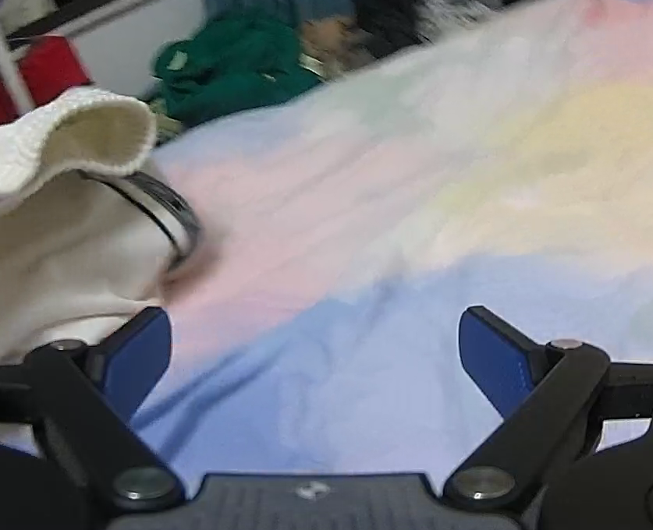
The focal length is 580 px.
pixel (633, 100) depth value	440 millimeters.
farther target (pixel (620, 157), pixel (395, 387))	Pixel (620, 157).
pixel (338, 264) depth estimate	399 millimeters.
pixel (282, 100) vs pixel (505, 230) closest	Pixel (505, 230).
pixel (395, 387) / pixel (142, 64) distance	1624 millimeters.
camera depth of pixel (142, 64)	1641 millimeters.
